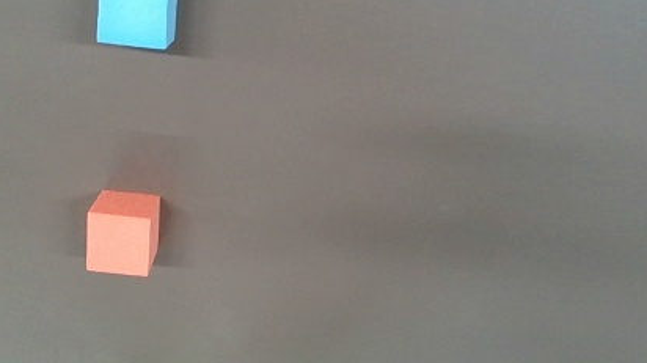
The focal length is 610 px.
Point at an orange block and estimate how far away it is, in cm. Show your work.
Pixel: (123, 233)
Opposite edges: (120, 274), (125, 192)
Span in pixels = √((125 - 120)² + (274 - 192)²) = 82 px
True span ≈ 8.2 cm
Depth = focal length × true span / span in pixels = 610 × 8.2 / 82 = 61.0 cm
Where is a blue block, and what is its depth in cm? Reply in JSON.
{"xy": [137, 7], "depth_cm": 50.6}
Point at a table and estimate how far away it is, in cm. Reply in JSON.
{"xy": [296, 131], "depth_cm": 60.4}
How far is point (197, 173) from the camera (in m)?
0.62
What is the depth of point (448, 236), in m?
0.64
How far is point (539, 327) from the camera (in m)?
0.68
